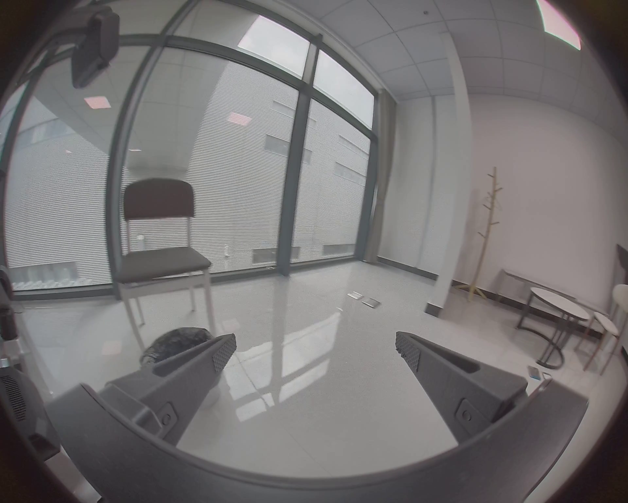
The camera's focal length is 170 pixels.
Pixel (195, 168) is at a depth of 1.1 m.
The camera sees pixel (378, 196) at a depth of 2.5 m.
Between pixel (236, 269) and pixel (210, 144), the lens is nearest to pixel (210, 144).
The distance from the camera to pixel (299, 140) is 1.5 m.
